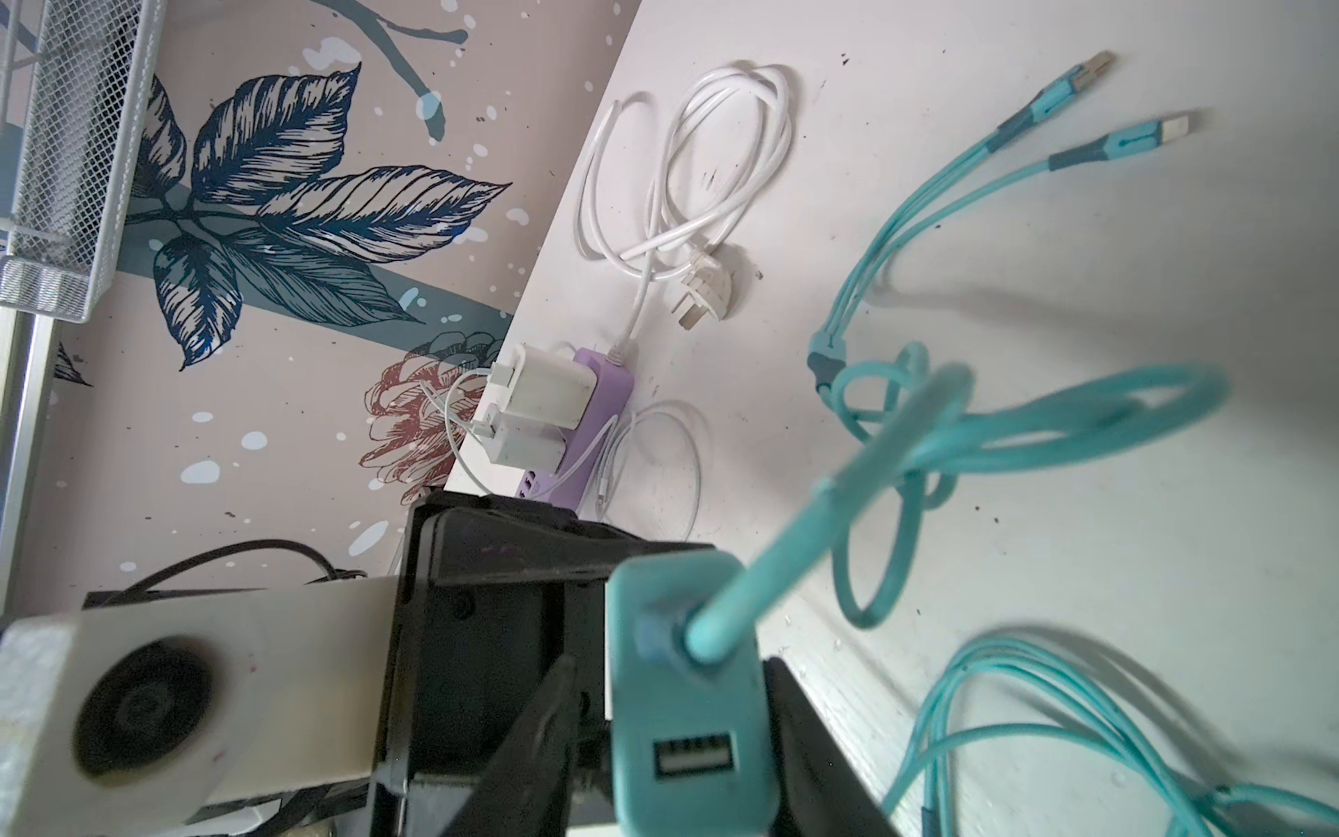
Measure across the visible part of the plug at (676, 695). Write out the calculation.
True span ≈ 2.6 cm
Edge pixels: (609, 699), (766, 691)
Apparent span = sqrt((766 - 609)^2 + (699 - 691)^2) = 157 px
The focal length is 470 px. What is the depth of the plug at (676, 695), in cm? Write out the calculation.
Distance from the camera = focal length * true span / apparent span = 470 * 2.6 / 157 = 7.8 cm
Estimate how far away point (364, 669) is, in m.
0.136
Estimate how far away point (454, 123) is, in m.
0.504
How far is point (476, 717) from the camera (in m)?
0.137
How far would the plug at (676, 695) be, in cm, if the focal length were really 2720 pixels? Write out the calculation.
Distance from the camera = focal length * true span / apparent span = 2720 * 2.6 / 157 = 45.0 cm
